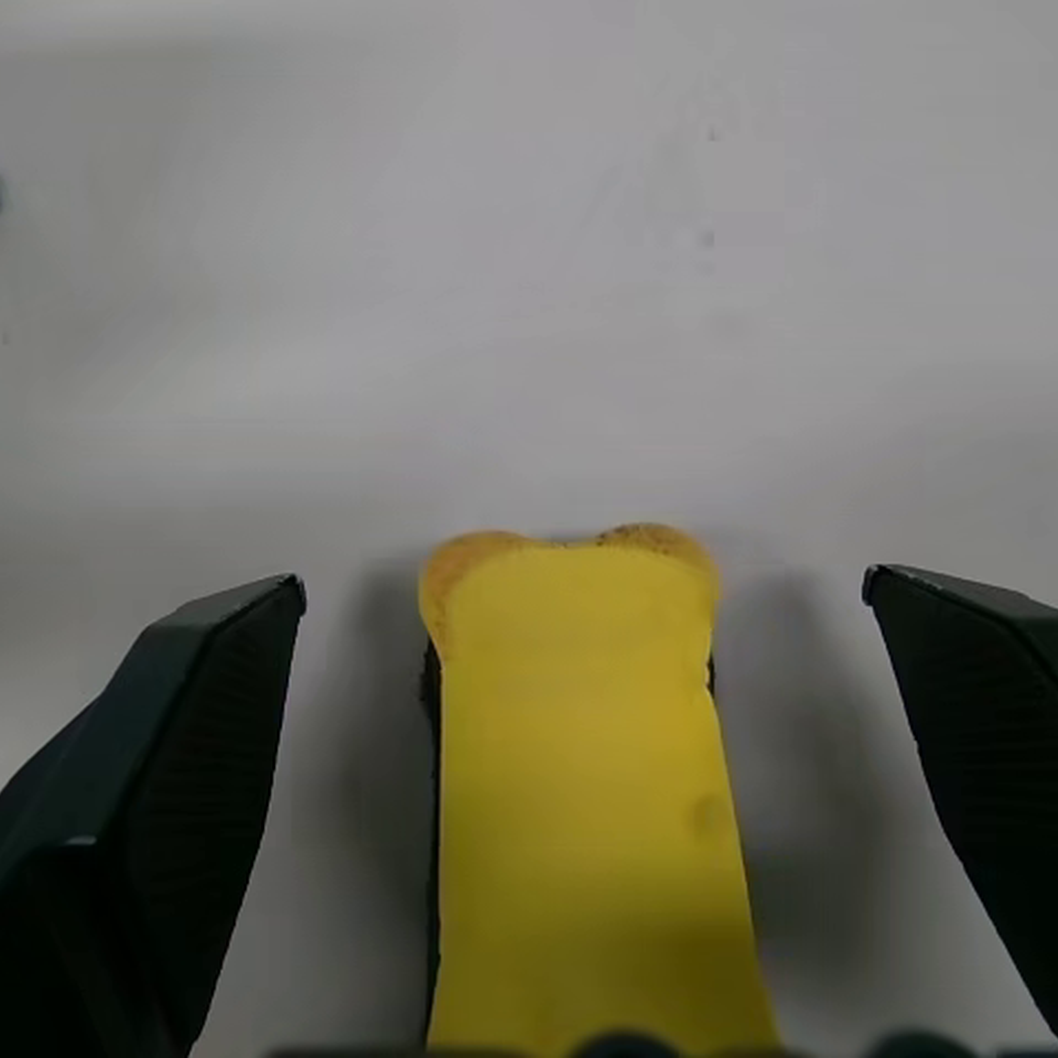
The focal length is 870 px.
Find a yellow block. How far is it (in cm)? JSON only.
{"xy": [594, 887], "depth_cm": 8.4}
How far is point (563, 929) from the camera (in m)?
0.082
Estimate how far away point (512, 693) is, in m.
0.096
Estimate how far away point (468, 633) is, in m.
0.100
